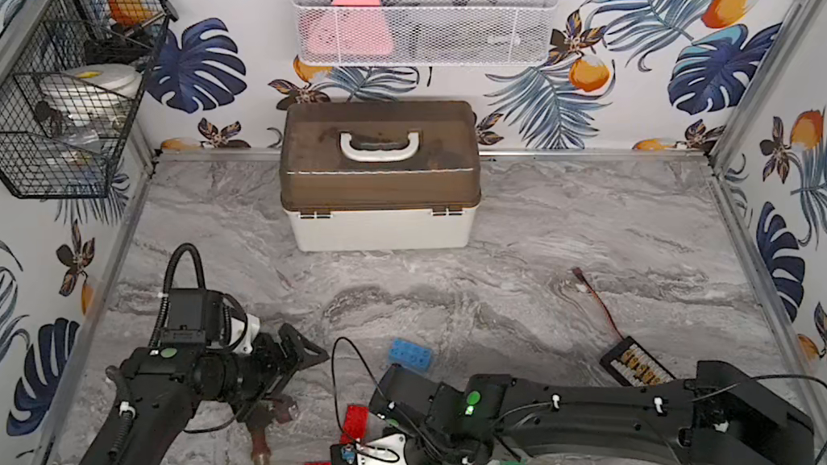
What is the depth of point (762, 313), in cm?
102.6
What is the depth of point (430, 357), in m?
0.945
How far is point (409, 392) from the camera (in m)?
0.642
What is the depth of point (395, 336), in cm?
97.5
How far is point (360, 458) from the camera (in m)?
0.690
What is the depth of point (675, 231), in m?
1.121
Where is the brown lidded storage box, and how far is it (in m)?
(413, 182), 0.958 m
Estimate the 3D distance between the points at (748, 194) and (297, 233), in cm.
89.0
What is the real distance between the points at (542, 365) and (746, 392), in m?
0.469
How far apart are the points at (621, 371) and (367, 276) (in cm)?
44.2
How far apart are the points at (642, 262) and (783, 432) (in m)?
0.618
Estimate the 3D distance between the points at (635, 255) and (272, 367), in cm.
68.4
